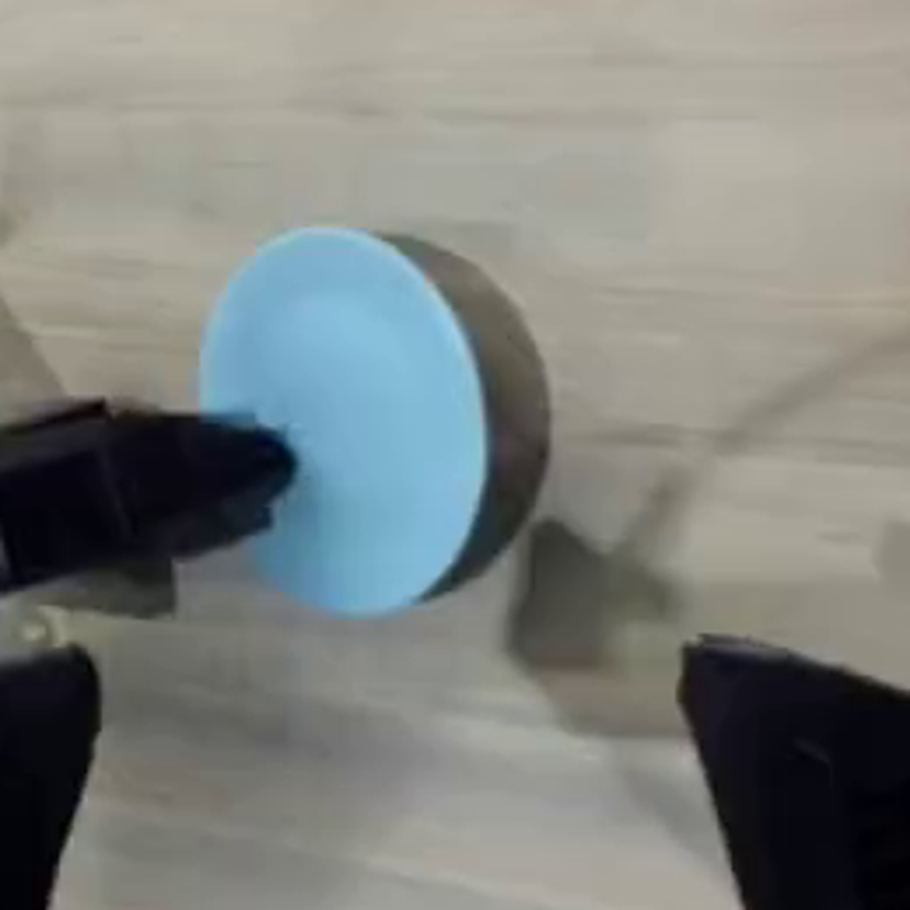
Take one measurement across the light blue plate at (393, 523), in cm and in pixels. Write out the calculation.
Real size ≈ 11.5 cm
Edge pixels: (291, 236), (410, 602)
Apparent size = sqrt((410 - 291)^2 + (602 - 236)^2) = 385 px
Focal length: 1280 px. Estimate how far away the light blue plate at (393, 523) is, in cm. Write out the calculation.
Depth = focal length * real size / apparent size = 1280 * 11.5 / 385 = 38.2 cm
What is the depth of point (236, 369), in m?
0.402
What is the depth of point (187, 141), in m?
0.411
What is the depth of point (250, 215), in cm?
40.6
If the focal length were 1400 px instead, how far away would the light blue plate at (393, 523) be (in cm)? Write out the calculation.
Depth = focal length * real size / apparent size = 1400 * 11.5 / 385 = 41.8 cm
